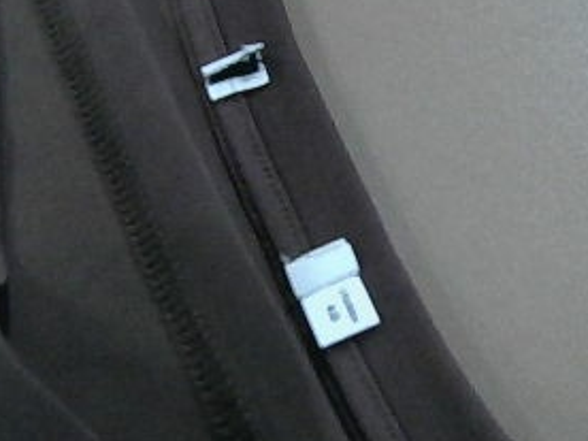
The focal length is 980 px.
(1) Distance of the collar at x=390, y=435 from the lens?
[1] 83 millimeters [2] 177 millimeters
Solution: [2]
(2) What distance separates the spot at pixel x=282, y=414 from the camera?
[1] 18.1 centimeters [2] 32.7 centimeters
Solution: [1]
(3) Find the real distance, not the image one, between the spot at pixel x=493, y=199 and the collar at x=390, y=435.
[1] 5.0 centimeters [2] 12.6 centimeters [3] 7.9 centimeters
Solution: [1]
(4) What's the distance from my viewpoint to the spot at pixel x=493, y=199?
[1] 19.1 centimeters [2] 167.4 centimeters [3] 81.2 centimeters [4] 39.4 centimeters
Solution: [1]
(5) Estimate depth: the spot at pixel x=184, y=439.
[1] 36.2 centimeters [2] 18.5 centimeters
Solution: [2]
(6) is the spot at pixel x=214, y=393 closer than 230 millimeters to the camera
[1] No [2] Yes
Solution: [2]
